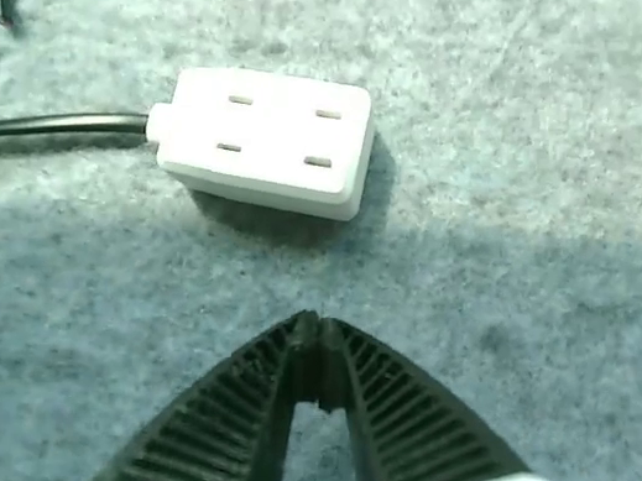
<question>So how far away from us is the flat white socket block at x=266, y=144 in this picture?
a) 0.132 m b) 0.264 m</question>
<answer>a</answer>
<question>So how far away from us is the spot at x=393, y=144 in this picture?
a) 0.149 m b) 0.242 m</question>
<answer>a</answer>
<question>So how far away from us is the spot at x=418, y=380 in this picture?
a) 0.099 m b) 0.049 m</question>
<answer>a</answer>
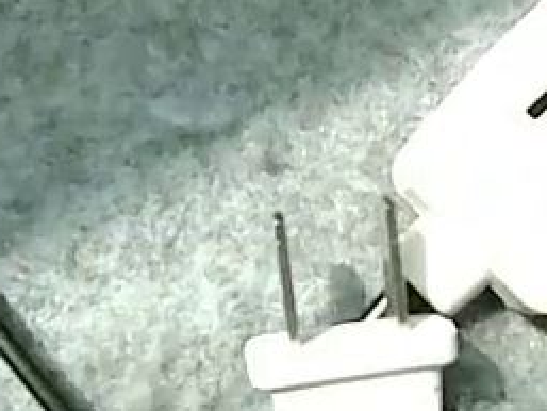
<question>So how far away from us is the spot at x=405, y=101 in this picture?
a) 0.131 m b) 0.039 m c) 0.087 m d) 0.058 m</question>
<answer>a</answer>
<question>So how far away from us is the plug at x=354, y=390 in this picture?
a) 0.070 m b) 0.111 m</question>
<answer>b</answer>
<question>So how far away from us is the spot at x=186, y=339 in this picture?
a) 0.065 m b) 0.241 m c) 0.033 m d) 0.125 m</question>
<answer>d</answer>
